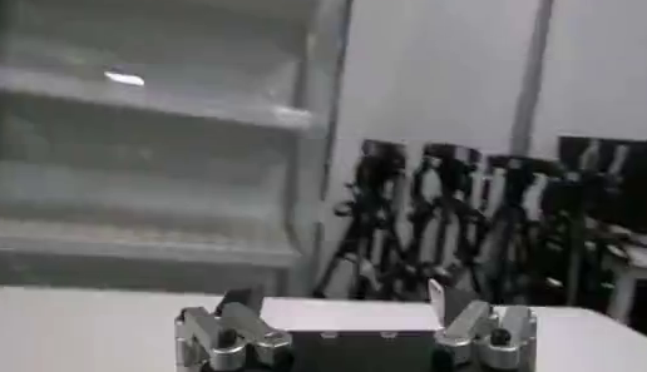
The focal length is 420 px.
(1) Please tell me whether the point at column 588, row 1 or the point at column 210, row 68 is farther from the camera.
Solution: point at column 588, row 1
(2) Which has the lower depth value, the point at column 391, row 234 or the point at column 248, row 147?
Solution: point at column 391, row 234
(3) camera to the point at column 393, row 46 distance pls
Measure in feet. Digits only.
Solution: 5.6
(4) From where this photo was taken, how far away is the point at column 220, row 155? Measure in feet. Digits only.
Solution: 4.5
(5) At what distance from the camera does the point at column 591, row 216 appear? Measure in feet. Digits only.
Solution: 4.7
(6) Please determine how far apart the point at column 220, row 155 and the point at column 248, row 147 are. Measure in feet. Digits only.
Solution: 0.3
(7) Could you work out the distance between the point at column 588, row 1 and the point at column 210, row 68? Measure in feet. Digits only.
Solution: 5.7
